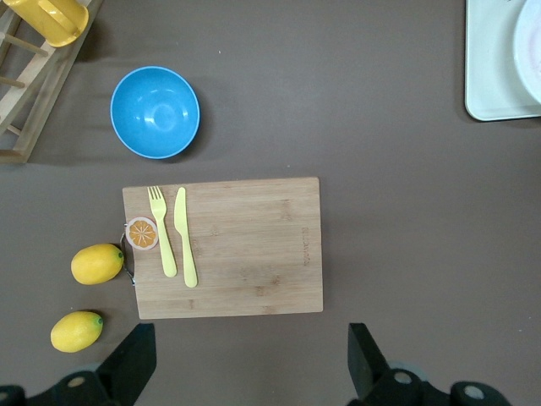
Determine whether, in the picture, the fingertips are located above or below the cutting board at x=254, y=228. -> Below.
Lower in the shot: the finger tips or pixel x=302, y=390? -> Pixel x=302, y=390.
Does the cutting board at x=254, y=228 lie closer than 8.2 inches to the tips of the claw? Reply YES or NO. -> NO.
